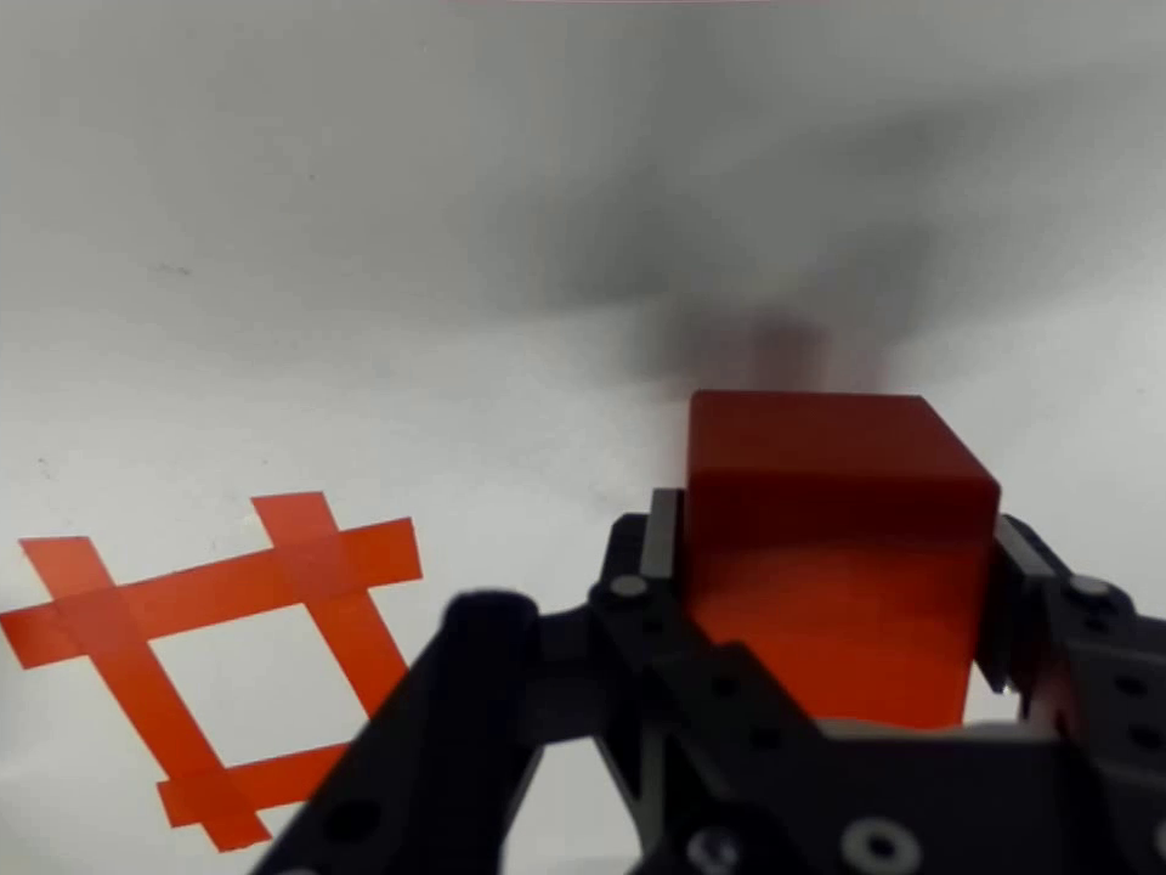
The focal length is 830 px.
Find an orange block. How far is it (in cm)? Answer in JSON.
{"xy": [843, 579], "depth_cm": 13.9}
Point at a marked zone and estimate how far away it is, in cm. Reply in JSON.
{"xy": [210, 596], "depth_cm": 22.3}
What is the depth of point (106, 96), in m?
0.173
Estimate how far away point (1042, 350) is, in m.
0.197
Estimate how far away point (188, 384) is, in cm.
19.9
